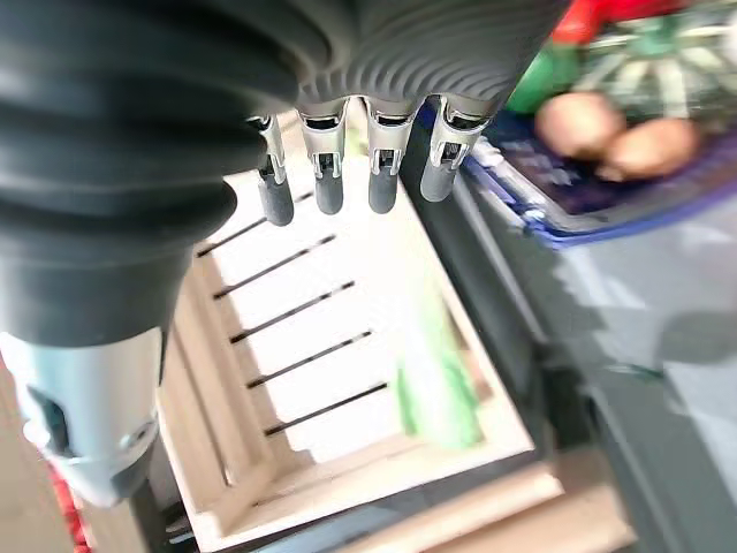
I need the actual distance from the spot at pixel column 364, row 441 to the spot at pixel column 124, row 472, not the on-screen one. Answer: 19.4 inches
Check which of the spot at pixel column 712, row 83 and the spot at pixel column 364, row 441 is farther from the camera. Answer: the spot at pixel column 364, row 441
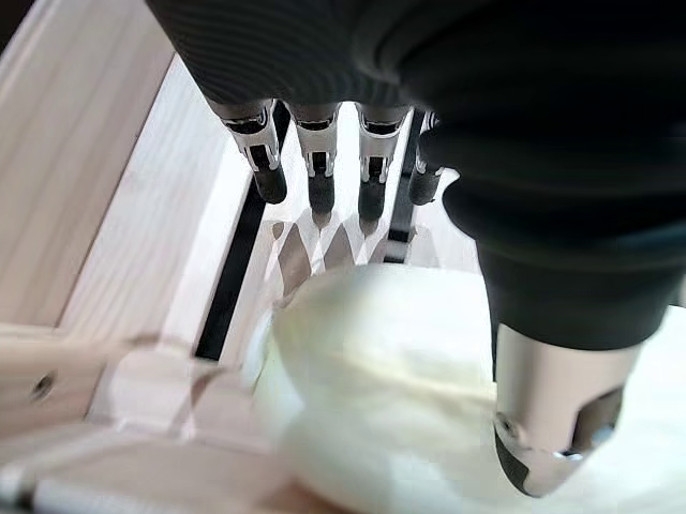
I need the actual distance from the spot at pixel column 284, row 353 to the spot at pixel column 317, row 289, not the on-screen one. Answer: 1.2 inches
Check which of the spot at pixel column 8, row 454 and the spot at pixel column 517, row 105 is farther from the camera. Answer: the spot at pixel column 8, row 454
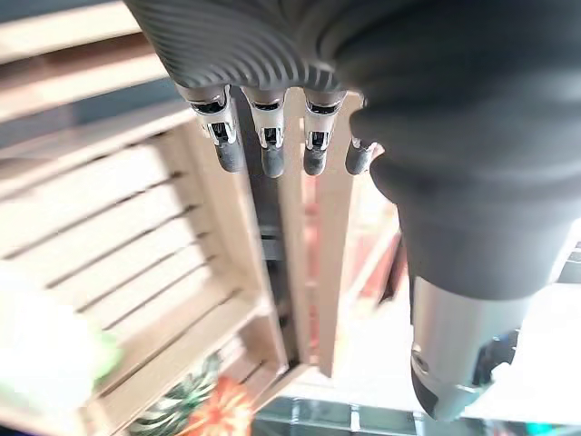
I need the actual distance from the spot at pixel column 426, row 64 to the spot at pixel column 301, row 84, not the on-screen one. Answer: 1.7 inches
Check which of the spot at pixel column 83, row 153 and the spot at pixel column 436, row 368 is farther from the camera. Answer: the spot at pixel column 83, row 153
